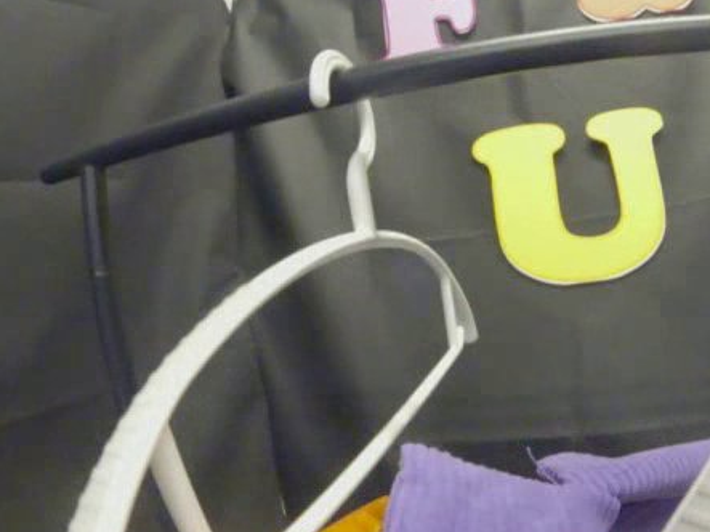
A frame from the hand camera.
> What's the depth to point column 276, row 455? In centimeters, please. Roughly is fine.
98 centimeters.
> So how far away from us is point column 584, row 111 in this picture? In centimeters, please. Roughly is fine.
79 centimeters.
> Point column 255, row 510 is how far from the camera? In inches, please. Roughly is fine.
36 inches.
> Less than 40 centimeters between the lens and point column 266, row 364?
No.
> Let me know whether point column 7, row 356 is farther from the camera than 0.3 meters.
Yes.
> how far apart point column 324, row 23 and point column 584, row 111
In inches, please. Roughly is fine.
25 inches.
